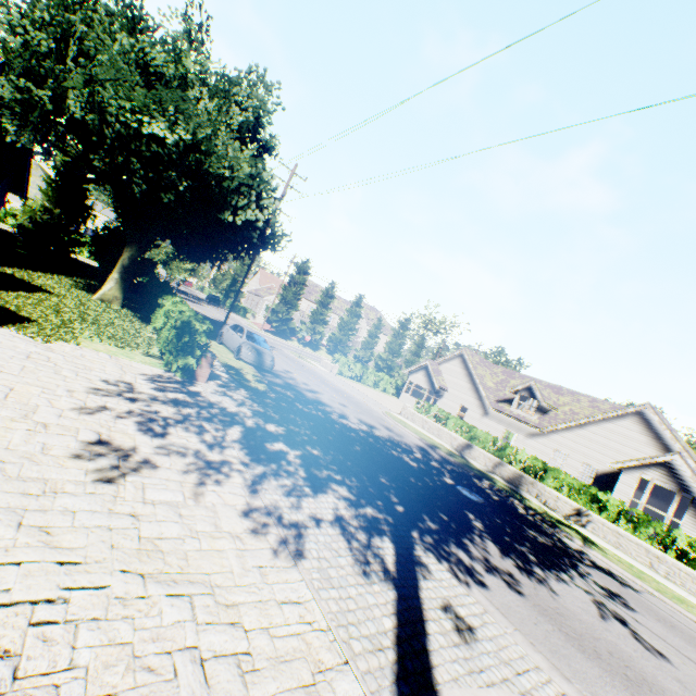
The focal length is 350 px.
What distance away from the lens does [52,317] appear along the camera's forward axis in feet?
35.4

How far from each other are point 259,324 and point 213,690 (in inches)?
2269

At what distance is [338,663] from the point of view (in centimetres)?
358

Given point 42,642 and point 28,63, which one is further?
point 28,63

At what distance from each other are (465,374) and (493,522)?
81.8 ft

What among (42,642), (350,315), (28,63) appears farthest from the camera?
(350,315)

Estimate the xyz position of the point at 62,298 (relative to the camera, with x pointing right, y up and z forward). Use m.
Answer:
(-11.43, 1.98, 13.94)

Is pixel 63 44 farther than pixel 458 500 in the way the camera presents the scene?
Yes

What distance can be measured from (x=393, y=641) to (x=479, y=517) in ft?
23.8

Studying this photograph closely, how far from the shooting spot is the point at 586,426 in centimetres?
2508

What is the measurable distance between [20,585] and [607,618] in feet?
33.5

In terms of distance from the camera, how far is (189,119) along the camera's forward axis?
12312mm

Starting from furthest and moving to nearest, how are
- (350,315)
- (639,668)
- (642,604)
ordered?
1. (350,315)
2. (642,604)
3. (639,668)

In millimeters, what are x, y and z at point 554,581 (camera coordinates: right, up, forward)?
(4816, -5452, 8133)

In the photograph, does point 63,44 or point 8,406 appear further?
point 63,44

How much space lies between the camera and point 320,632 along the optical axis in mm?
3859

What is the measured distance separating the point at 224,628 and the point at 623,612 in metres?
9.68

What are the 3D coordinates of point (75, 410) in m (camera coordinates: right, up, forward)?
(-4.80, -1.10, 6.13)

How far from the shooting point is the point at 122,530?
402 centimetres

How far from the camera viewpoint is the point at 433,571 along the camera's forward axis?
20.1 feet

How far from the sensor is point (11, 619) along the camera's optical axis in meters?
2.70

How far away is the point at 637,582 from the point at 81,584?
14.9 metres

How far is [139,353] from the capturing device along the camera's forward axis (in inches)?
445
